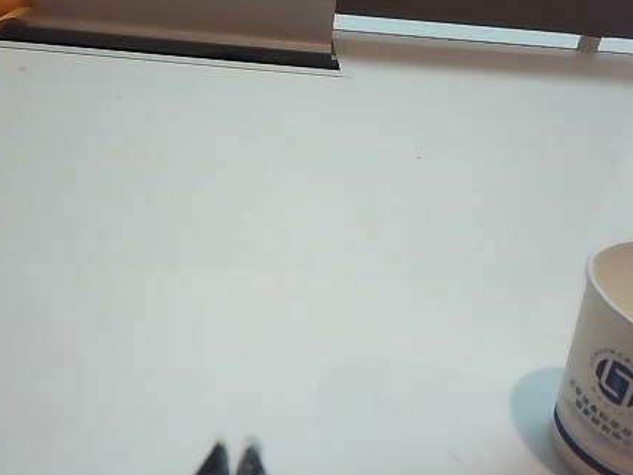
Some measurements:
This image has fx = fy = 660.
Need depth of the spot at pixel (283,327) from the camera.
about 33.6 cm
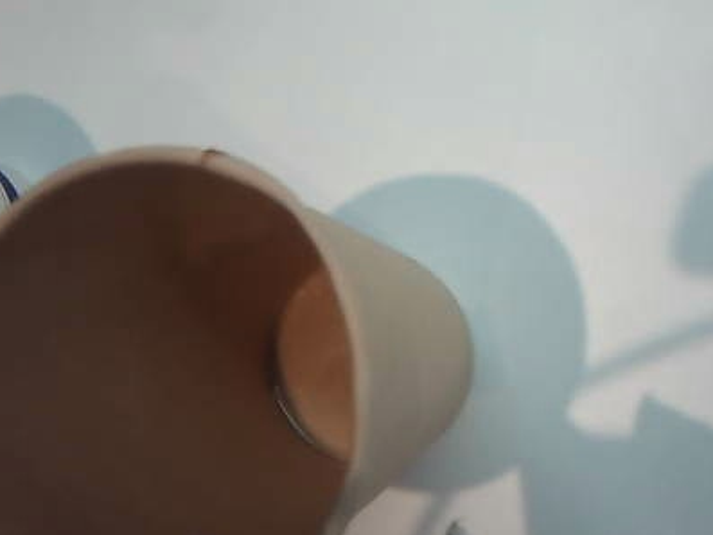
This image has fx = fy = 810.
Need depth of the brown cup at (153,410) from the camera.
about 17.2 cm
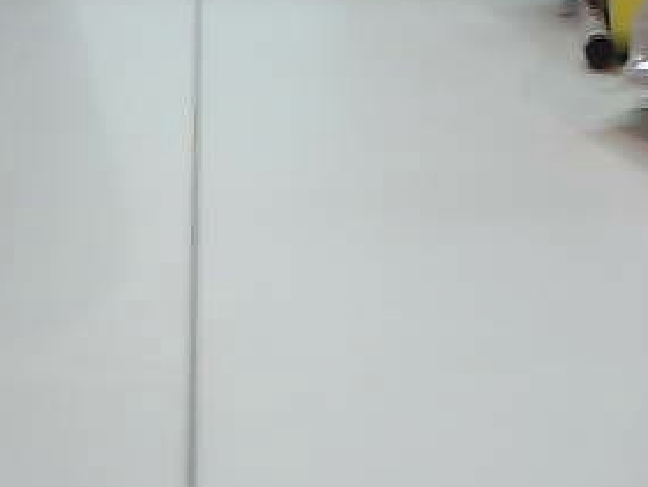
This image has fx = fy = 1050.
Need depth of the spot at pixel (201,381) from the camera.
about 33.8 cm
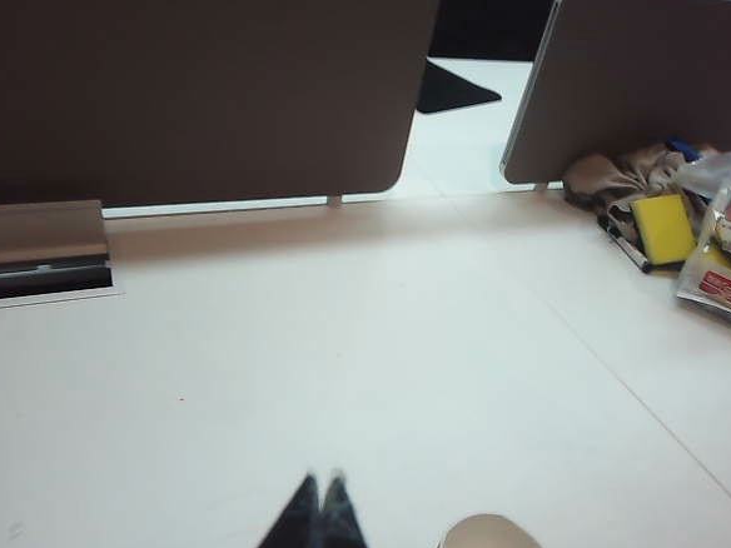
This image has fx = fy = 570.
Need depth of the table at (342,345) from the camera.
about 62.5 cm
